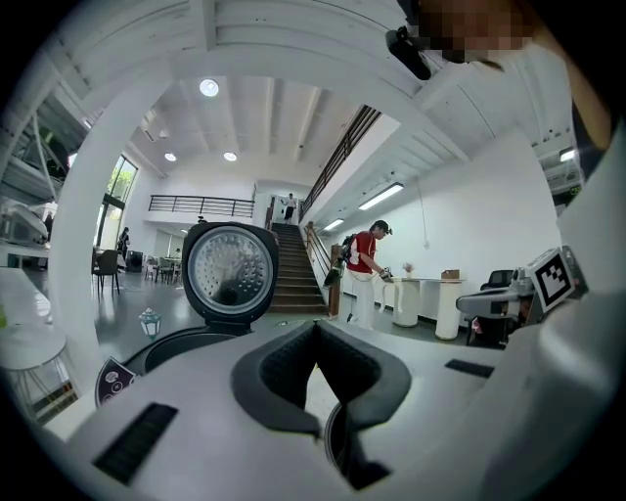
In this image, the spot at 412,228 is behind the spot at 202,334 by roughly 2.1 meters.
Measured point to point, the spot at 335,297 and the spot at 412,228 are 1.9 meters apart.
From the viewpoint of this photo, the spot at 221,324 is 0.3 meters away.
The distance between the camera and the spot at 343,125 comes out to 4.2 meters.
